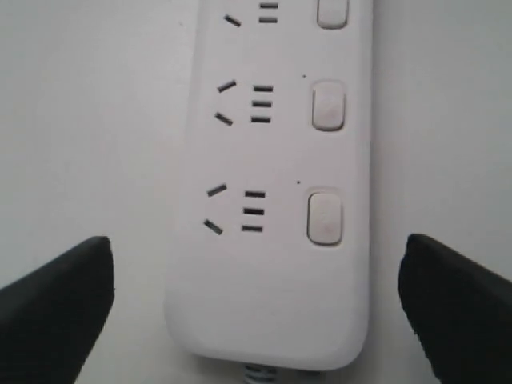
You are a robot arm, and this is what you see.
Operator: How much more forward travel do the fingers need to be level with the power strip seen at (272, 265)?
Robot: 15 millimetres
